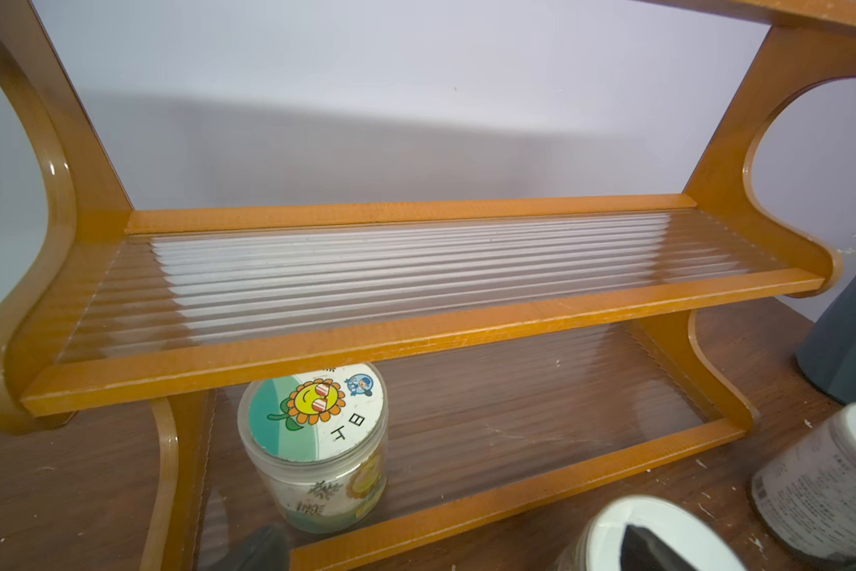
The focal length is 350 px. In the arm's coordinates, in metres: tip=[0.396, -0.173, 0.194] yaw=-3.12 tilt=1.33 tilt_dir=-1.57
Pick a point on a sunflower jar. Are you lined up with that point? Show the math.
Sunflower jar: at (312, 419)
Going straight down, the gripper lands at: (440, 566)
Error right in the picture ≈ -0.071 m
Error up in the picture ≈ 0.082 m
Picture right, in the arm's axes = (cos(yaw), sin(yaw)) = (cos(-3.12), sin(-3.12)) = (-1.000, -0.022)
Picture up, in the arm's axes = (-sin(yaw), cos(yaw)) = (0.022, -1.000)
Move = error right * picture right + error up * picture up = -0.071 * (-1.000, -0.022) + 0.082 * (0.022, -1.000) = (0.073, -0.080) m
Target = tip + move = (0.396, -0.173) + (0.073, -0.080) = (0.469, -0.253) m
Length of the move = sqrt(0.073^2 + (-0.080)^2) = 0.108 m
Lined up (within 0.02 m)? 0.108 >= 0.02, so no
